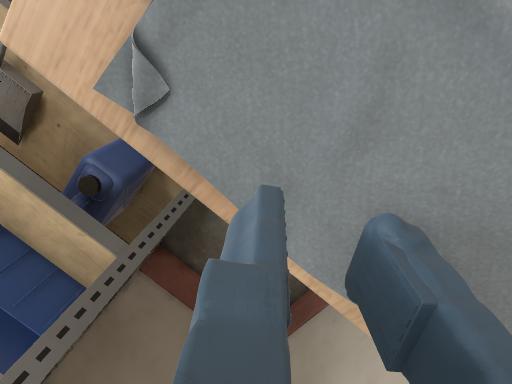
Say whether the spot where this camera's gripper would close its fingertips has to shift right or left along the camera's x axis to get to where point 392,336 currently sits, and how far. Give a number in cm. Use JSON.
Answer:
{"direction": "right", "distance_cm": 3.2}

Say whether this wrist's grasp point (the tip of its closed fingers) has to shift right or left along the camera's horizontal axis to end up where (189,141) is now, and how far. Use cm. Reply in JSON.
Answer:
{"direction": "left", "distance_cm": 4.3}

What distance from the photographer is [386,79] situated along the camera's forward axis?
6.80 inches

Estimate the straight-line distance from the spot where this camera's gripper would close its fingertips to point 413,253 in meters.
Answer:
0.05

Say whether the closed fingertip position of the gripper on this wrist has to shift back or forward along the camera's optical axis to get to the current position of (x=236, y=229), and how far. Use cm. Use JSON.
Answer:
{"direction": "back", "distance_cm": 2.4}

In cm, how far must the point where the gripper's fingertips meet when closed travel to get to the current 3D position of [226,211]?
7.4

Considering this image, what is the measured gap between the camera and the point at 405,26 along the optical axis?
0.16 m

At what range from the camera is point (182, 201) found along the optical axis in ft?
2.95

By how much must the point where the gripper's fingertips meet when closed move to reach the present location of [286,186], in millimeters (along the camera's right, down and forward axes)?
(8, -16, 51)

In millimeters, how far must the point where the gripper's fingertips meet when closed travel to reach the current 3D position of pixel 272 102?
68

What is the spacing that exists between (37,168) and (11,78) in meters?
0.29

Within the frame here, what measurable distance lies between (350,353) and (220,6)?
2.851ft

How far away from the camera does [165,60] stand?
0.622 feet

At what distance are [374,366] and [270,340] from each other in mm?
815

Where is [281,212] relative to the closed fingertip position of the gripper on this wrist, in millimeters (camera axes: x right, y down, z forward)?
(0, -6, -25)

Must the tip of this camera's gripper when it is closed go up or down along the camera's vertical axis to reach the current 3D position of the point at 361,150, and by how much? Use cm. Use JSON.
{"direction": "up", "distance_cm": 3.3}

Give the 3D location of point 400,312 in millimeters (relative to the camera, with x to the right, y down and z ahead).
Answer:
(41, 34, 109)

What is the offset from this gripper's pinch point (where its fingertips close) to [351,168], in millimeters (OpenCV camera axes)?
(40, -25, 43)

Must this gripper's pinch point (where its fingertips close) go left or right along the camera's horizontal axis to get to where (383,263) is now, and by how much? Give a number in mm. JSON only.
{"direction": "right", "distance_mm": 33}

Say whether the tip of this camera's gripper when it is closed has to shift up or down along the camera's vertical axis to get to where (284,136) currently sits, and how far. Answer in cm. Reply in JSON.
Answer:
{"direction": "up", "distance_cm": 4.1}
